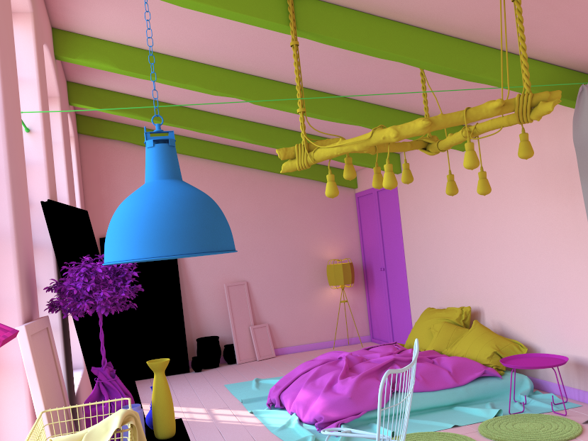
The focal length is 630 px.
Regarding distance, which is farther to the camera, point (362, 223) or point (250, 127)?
point (362, 223)

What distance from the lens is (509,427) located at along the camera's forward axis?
523 centimetres

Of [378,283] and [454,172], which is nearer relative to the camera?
[454,172]

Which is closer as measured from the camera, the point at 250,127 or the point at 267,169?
the point at 250,127

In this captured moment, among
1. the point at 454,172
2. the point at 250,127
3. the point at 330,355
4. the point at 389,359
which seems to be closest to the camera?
the point at 389,359

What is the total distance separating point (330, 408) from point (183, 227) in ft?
13.1

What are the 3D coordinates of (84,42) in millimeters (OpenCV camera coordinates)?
(-2095, -1778, 6311)

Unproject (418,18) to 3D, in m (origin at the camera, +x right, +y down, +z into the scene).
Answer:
(0.96, -1.56, 4.93)

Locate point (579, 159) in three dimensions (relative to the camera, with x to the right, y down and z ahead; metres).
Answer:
(2.33, -0.49, 5.19)

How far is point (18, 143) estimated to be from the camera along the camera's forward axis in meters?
3.12

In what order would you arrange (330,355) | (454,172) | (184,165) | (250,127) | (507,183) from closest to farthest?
(507,183), (330,355), (454,172), (250,127), (184,165)

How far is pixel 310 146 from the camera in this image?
15.5 feet

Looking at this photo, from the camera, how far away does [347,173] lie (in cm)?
475

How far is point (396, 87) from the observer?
21.3 feet

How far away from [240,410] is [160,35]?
399 centimetres

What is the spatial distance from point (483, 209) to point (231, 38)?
11.3 feet

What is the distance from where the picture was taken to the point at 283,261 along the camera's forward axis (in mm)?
10499

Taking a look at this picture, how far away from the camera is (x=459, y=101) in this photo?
663 centimetres

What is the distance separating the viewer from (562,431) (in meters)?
5.03

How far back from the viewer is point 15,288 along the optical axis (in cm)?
275

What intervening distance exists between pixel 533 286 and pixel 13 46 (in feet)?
17.4

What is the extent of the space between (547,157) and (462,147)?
1.38 m

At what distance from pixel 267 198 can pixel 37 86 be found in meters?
6.17
